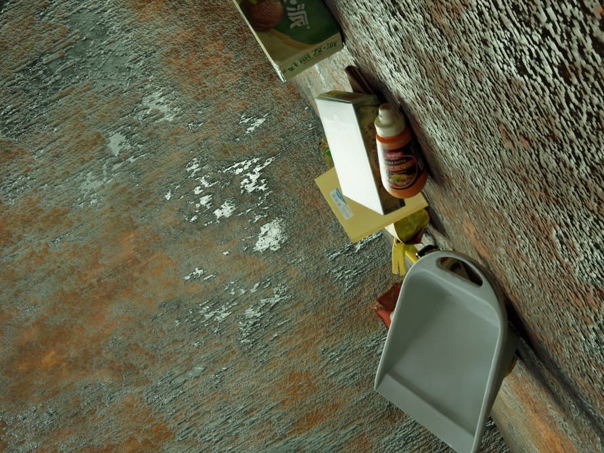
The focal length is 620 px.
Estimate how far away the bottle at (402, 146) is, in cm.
86.9
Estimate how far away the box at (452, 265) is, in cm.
111.4
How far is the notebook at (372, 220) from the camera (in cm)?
111.8
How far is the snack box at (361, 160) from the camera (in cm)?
99.8
